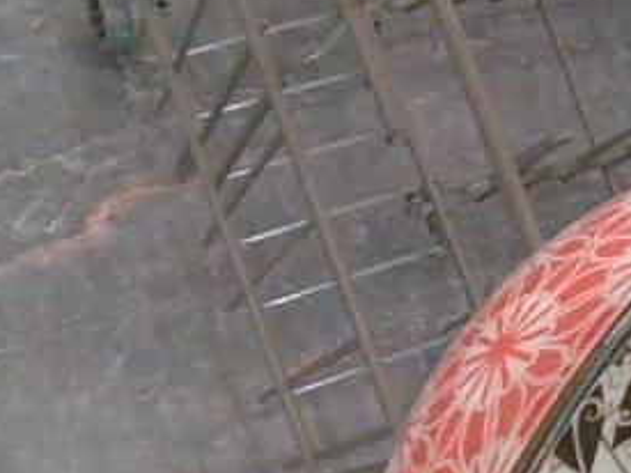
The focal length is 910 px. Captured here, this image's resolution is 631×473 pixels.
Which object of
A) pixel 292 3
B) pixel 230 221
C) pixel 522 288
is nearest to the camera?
pixel 522 288

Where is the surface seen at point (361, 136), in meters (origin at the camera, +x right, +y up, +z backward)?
(0.025, 0.050, -0.474)

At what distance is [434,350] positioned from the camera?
1.466 ft

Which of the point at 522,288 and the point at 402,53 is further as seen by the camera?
the point at 402,53

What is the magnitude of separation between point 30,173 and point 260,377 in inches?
5.26

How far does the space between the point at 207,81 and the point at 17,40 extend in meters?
0.085

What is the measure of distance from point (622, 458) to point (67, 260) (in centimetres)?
31.4

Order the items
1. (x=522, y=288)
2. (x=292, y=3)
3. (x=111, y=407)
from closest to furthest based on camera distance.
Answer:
(x=522, y=288) < (x=111, y=407) < (x=292, y=3)

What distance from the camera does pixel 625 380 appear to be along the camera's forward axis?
0.128 meters

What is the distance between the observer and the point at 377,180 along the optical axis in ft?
1.540

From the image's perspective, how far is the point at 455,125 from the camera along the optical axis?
498mm

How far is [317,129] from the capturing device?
468mm

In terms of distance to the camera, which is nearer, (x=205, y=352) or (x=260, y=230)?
(x=205, y=352)

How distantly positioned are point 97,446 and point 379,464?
0.411ft

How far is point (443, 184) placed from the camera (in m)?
0.481

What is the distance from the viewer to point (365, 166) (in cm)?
47.0

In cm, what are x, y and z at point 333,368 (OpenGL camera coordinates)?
(0.9, -6.3, -42.7)

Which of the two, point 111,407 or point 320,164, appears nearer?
point 111,407

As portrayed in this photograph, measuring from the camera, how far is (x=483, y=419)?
0.077m

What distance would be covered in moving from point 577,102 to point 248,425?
0.275 metres

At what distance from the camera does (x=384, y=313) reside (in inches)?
17.52

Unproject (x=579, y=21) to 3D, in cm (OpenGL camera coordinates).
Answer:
(16.2, 13.0, -55.4)

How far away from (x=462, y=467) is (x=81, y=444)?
0.331 meters
